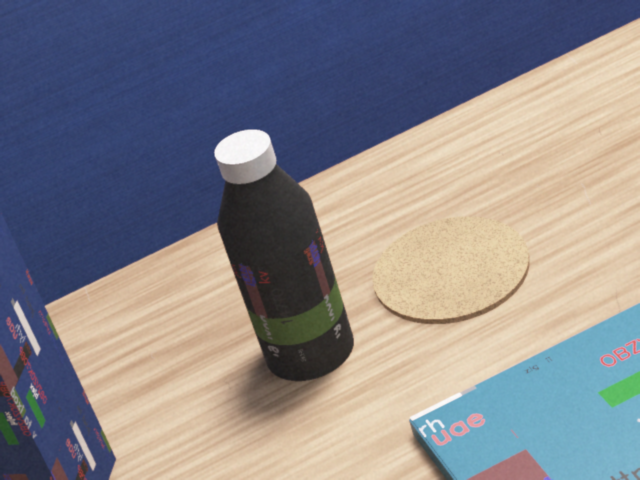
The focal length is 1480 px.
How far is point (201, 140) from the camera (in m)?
1.19
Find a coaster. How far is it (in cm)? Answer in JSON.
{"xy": [451, 270], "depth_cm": 88.0}
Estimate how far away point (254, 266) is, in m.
0.79
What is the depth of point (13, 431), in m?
0.73
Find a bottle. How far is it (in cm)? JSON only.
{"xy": [280, 262], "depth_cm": 78.9}
